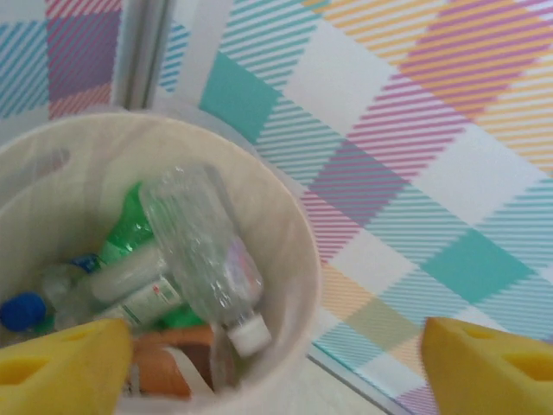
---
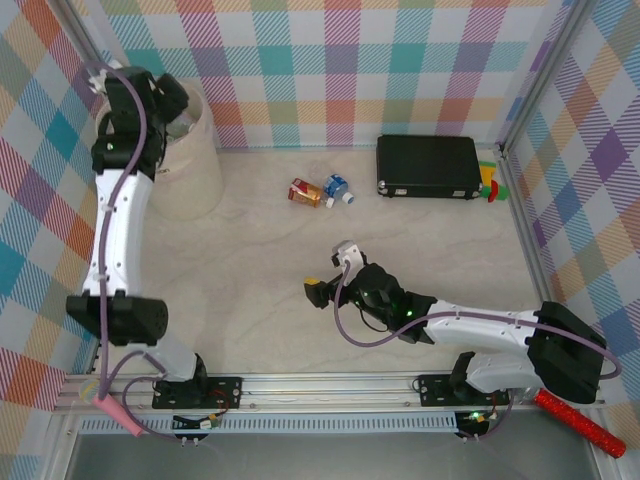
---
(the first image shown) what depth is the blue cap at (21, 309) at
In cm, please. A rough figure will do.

30

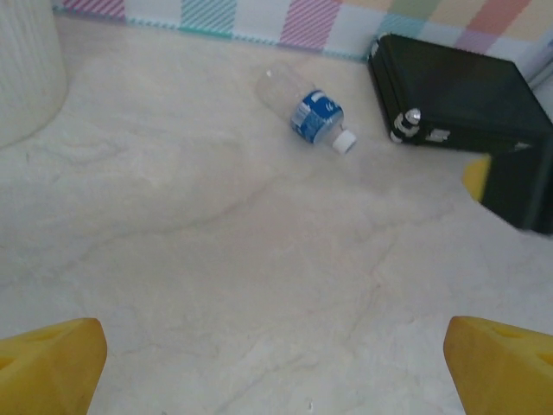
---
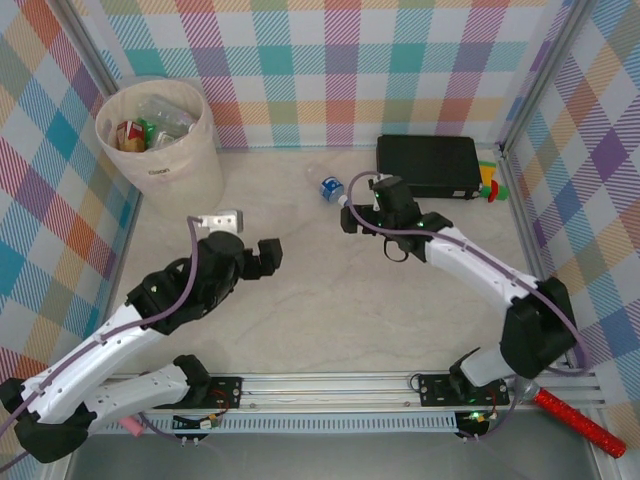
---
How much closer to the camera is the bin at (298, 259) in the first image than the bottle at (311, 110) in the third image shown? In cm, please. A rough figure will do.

13

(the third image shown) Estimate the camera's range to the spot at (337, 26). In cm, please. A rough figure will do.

61

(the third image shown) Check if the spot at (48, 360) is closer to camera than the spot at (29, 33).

Yes.

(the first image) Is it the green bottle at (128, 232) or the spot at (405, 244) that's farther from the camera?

spot at (405, 244)

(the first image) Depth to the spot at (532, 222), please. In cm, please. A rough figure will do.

35

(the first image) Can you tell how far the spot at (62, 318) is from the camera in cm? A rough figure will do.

28

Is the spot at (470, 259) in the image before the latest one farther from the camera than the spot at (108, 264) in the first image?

Yes.

